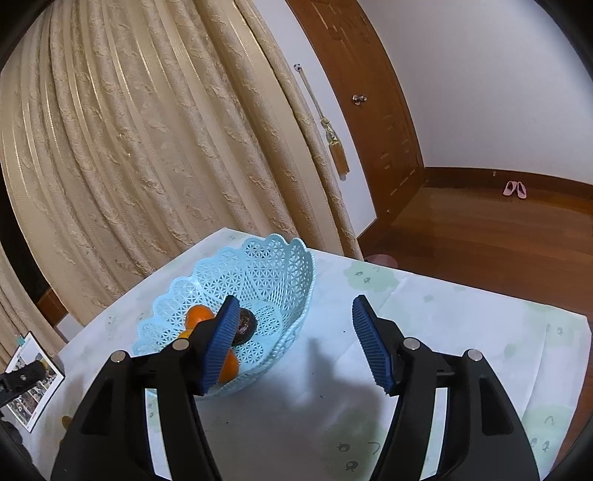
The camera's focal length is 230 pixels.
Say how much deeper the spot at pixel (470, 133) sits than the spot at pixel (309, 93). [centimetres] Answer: 34.5 centimetres
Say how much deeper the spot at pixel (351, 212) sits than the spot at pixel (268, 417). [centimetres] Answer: 120.7 centimetres
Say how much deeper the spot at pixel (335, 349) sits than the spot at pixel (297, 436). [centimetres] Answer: 5.6 centimetres
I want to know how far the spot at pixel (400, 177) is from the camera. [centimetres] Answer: 167.5 centimetres
